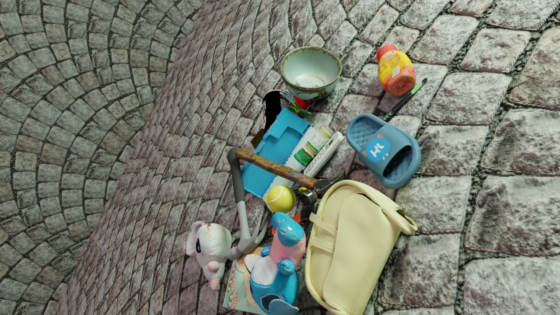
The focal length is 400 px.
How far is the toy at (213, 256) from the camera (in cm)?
109.0
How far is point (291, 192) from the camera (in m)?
0.96
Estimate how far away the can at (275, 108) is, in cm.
114.7
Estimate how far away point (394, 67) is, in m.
0.84
